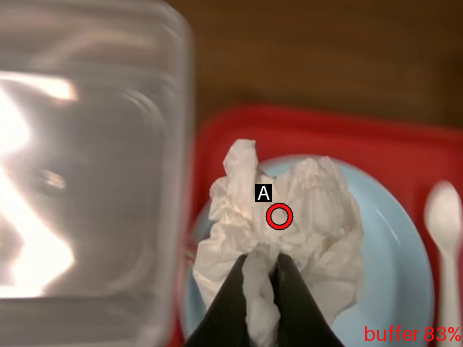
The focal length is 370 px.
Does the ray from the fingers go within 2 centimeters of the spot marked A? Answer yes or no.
Yes.
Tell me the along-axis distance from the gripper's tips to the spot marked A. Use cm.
1.6 centimeters.
